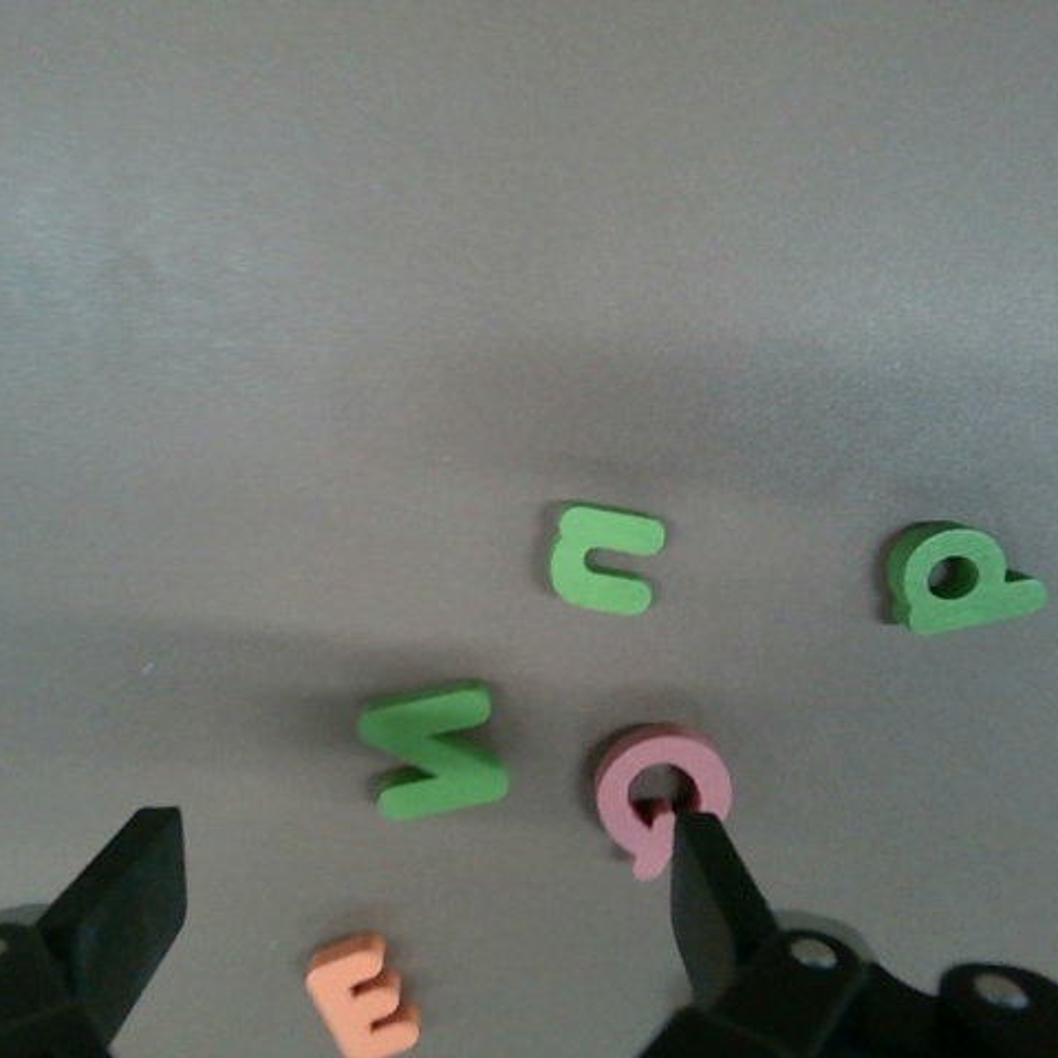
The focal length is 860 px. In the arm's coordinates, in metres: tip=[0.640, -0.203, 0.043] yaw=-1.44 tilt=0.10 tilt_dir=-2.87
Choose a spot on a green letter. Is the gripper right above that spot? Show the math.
Green letter: pixel (437, 754)
Spot straight below the gripper: (435, 765)
Gap right in the picture: about 0.001 m
Gap up in the picture: about 0.003 m
Picture right, in the arm's axes = (cos(yaw), sin(yaw)) = (cos(-1.44), sin(-1.44)) = (0.130, -0.991)
Picture up, in the arm's axes = (-sin(yaw), cos(yaw)) = (0.991, 0.130)
Move = gap right * picture right + gap up * picture up = 0.001 * (0.130, -0.991) + 0.003 * (0.991, 0.130) = (0.003, -0.001) m
Target = tip + move = (0.640, -0.203) + (0.003, -0.001) = (0.643, -0.204) m
Distance to move = sqrt(0.003^2 + (-0.001)^2) = 0.003 m
Lined up (within 0.02 m)? 0.003 < 0.02, so yes
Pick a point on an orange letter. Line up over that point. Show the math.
Orange letter: pixel (364, 992)
Spot straight below the gripper: (435, 765)
Gap right in the picture: about -0.021 m
Gap up in the picture: about -0.065 m
Picture right, in the arm's axes = (cos(yaw), sin(yaw)) = (cos(-1.44), sin(-1.44)) = (0.130, -0.991)
Picture up, in the arm's axes = (-sin(yaw), cos(yaw)) = (0.991, 0.130)
Move = gap right * picture right + gap up * picture up = -0.021 * (0.130, -0.991) + (-0.065) * (0.991, 0.130) = (-0.067, 0.012) m
Target = tip + move = (0.640, -0.203) + (-0.067, 0.012) = (0.573, -0.191) m
Distance to move = sqrt((-0.067)^2 + 0.012^2) = 0.068 m
Lined up already (within 0.02 m)? 0.068 >= 0.02, so no
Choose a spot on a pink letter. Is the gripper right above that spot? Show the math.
Pink letter: pixel (662, 790)
Spot straight below the gripper: (435, 765)
Gap right in the picture: about 0.057 m
Gap up in the picture: about -0.012 m
Picture right, in the arm's axes = (cos(yaw), sin(yaw)) = (cos(-1.44), sin(-1.44)) = (0.130, -0.991)
Picture up, in the arm's axes = (-sin(yaw), cos(yaw)) = (0.991, 0.130)
Move = gap right * picture right + gap up * picture up = 0.057 * (0.130, -0.991) + (-0.012) * (0.991, 0.130) = (-0.004, -0.058) m
Target = tip + move = (0.640, -0.203) + (-0.004, -0.058) = (0.636, -0.261) m
Distance to move = sqrt((-0.004)^2 + (-0.058)^2) = 0.058 m
Lined up (within 0.02 m)? 0.058 >= 0.02, so no
